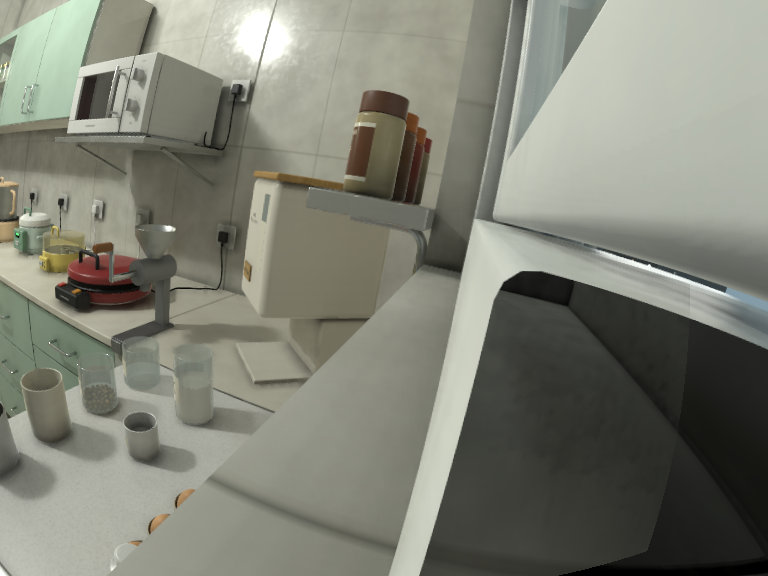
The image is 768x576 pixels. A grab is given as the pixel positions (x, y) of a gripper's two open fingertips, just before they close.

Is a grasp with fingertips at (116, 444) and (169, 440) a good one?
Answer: Yes

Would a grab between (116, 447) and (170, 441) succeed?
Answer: Yes

